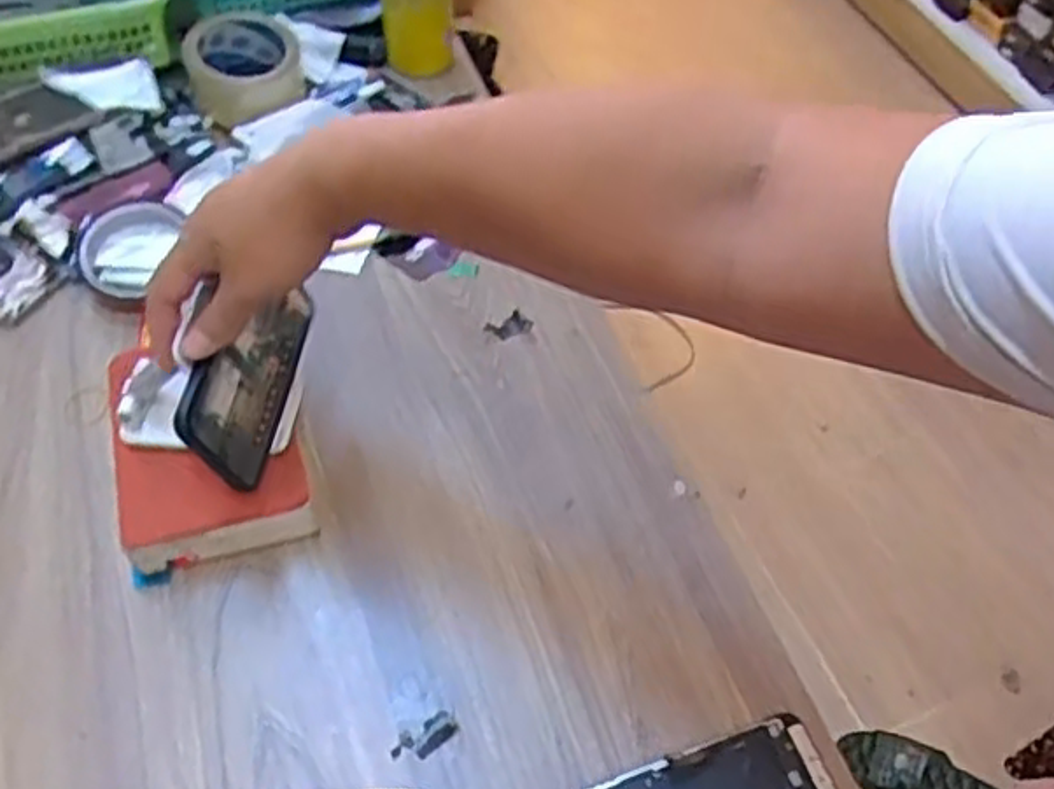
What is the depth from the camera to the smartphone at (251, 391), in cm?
63.4
